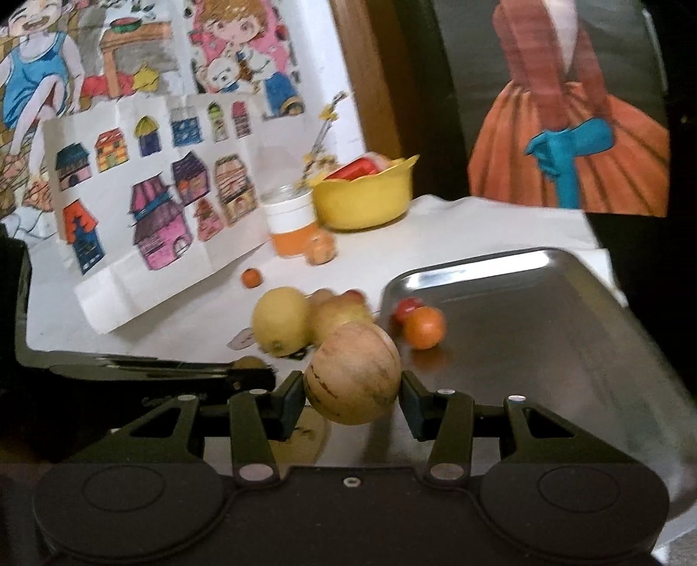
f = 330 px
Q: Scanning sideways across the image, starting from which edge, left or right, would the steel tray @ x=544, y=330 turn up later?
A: left
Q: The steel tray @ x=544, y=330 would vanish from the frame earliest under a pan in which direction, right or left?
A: left
